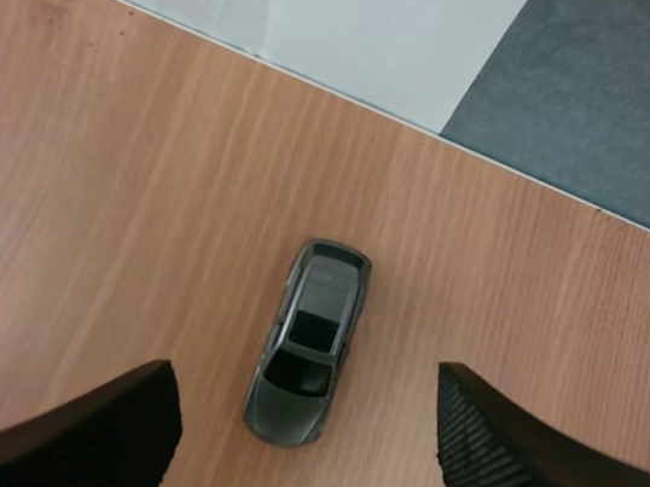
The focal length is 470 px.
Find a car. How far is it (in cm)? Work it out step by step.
Position in the image: (305, 353)
Edge pixels: (274, 444), (341, 244)
Size in the image = √((341 - 274)² + (444 - 244)²) = 211 px
Physical size ≈ 6.6 cm
Depth = focal length · physical size / size in the image = 470 · 6.6 / 211 = 14.7 cm
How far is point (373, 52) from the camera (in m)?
0.167
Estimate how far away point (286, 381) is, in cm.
14.3
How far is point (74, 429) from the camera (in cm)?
7.5
